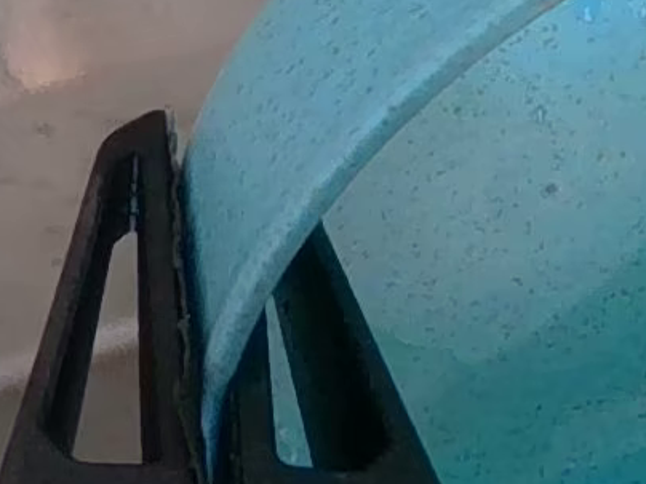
The surface at column 424, row 299 vs the surface at column 47, row 147, which is nearer the lens?
a. the surface at column 424, row 299 b. the surface at column 47, row 147
a. the surface at column 424, row 299
Depth of the surface at column 39, row 202 from the viewer?
a. 0.424 meters b. 0.851 meters
a. 0.424 meters
Say which is more distant from the camera: the surface at column 226, row 197 or the surface at column 8, row 302.
a. the surface at column 8, row 302 b. the surface at column 226, row 197
a. the surface at column 8, row 302
How far is the surface at column 614, row 56 from me, looking through this camera?
a. 0.081 meters b. 0.043 meters c. 0.155 meters
c. 0.155 meters
Depth to the surface at column 544, row 186, please.
a. 0.094 meters b. 0.161 meters c. 0.054 meters
b. 0.161 meters
